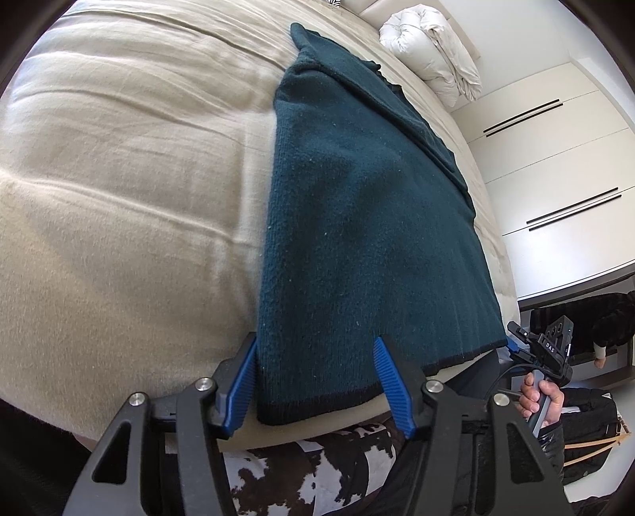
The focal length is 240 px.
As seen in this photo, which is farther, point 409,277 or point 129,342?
point 409,277

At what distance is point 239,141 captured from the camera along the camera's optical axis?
0.126 metres

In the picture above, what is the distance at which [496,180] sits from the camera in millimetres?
1559

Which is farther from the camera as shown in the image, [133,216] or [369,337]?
[369,337]

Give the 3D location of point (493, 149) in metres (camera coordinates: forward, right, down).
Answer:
(1.560, 1.602, -1.133)

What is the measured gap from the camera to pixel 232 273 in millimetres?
107

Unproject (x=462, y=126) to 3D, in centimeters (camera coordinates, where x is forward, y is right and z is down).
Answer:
(181.6, 147.3, -150.4)

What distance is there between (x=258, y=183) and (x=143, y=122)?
0.261 feet

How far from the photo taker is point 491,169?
1597mm

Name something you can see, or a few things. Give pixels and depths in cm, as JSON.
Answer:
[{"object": "bed", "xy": [119, 179], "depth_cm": 7.8}]

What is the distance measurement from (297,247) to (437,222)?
226 mm

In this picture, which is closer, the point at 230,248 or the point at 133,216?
the point at 133,216

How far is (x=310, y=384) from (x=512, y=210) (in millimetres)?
2126

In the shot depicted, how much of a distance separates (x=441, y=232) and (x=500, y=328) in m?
0.251

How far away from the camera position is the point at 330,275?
0.138 metres

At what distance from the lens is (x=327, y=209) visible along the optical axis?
0.150 m

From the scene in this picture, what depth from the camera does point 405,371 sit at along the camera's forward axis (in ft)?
0.268

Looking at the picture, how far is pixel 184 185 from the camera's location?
3.91 inches
